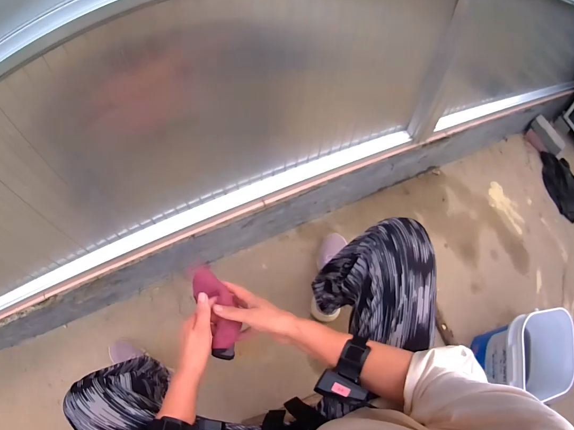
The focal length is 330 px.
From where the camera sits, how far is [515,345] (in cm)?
60.1

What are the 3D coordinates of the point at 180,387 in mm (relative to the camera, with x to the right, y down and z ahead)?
(-138, 230, 374)

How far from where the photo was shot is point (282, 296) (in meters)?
0.860

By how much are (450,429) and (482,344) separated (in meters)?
0.707

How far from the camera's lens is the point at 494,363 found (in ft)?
2.221

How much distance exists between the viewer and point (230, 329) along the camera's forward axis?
45.3cm

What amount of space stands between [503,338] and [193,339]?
29.63 inches

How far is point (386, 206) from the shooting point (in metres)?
1.021

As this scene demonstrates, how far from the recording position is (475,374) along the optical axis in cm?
36.6

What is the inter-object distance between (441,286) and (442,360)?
0.615 meters

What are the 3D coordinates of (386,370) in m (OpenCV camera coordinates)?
(0.134, 0.199, 0.377)

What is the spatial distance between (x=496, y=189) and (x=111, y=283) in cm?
132.1

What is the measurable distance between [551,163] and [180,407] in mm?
1614

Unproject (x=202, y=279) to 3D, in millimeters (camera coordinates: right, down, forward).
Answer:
(-139, 106, 517)

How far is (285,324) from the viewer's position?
1.432 feet

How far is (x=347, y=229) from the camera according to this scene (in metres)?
0.977

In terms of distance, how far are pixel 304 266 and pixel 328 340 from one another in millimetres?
484

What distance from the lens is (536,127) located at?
118.5 centimetres
